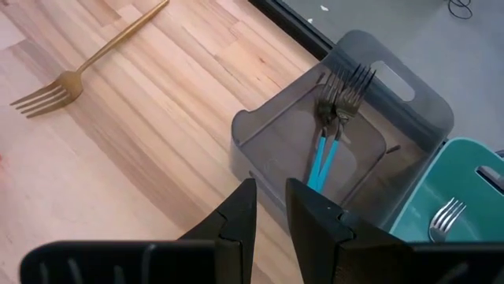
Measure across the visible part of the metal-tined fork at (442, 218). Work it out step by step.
Actual size ≈ 2.0 cm
Endpoints: (436, 214), (452, 224)
Apparent size = √((452 − 436)² + (224 − 214)²) = 19 px
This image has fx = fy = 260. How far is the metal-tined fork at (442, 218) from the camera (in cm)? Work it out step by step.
Distance = focal length × actual size / apparent size = 260 × 2.0 / 19 = 27.4 cm
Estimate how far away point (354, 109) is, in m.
0.298
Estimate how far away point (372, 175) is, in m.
0.297
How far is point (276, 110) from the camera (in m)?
0.304
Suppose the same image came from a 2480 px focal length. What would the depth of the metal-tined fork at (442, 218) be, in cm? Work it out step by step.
Distance = focal length × actual size / apparent size = 2480 × 2.0 / 19 = 261.1 cm
